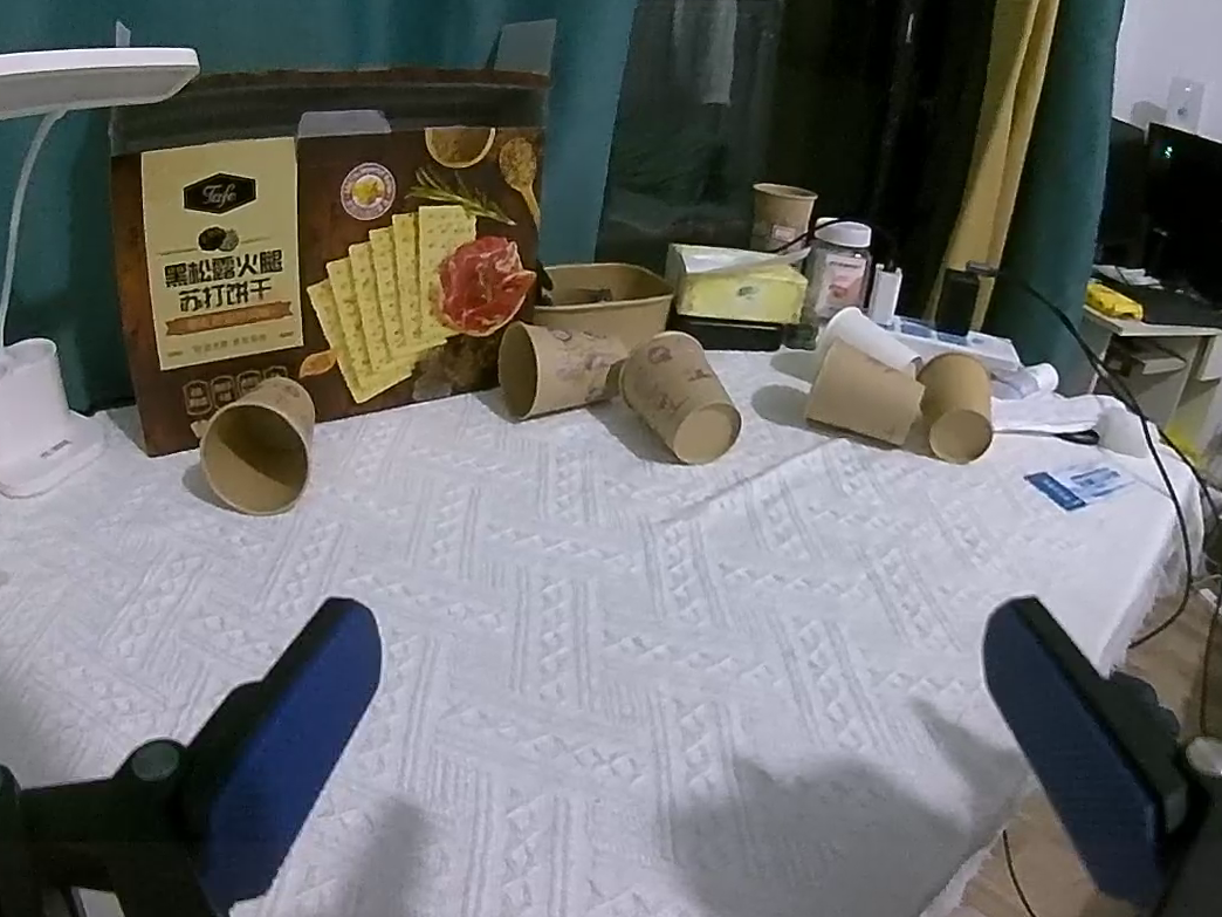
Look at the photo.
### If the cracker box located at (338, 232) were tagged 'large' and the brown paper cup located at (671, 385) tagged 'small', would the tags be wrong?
no

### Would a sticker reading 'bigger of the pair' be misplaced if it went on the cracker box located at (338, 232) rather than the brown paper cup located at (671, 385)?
no

